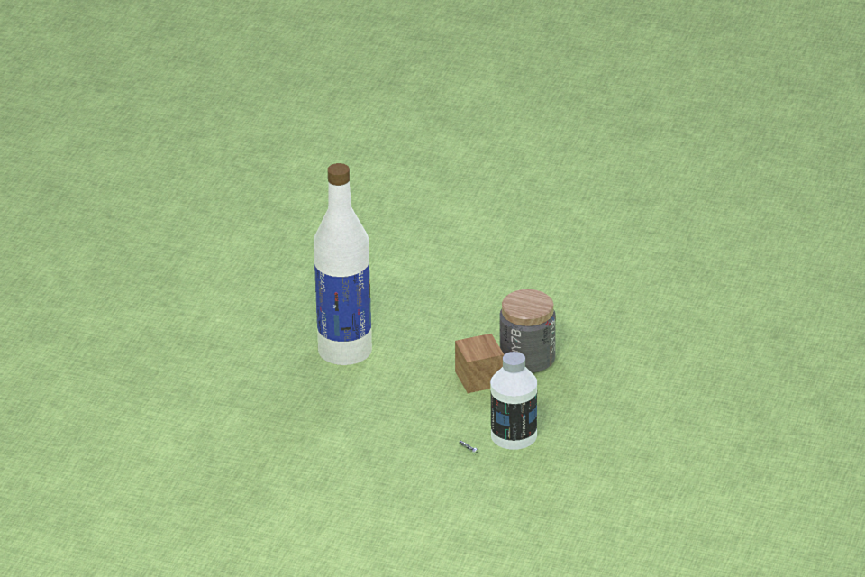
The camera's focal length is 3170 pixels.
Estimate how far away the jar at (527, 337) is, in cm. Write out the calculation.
True size ≈ 10.9 cm
Endpoints: (527, 289), (527, 368)
Size in the image = 368 - 289 = 79 px
Distance from the camera = focal length * true size / size in the image = 3170 * 10.9 / 79 = 437.4 cm
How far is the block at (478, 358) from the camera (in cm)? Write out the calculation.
True size ≈ 7.5 cm
Endpoints: (474, 336), (484, 389)
Size in the image = sqrt((484 - 474)^2 + (389 - 336)^2) = 54 px
Distance from the camera = focal length * true size / size in the image = 3170 * 7.5 / 54 = 440.3 cm
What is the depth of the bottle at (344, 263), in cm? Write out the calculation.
True size ≈ 7.4 cm
Endpoints: (315, 265), (369, 263)
Size in the image = sqrt((369 - 315)^2 + (265 - 263)^2) = 54 px
Distance from the camera = focal length * true size / size in the image = 3170 * 7.4 / 54 = 434.4 cm
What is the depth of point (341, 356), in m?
4.439
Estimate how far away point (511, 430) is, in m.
4.264
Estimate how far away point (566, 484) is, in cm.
421.8
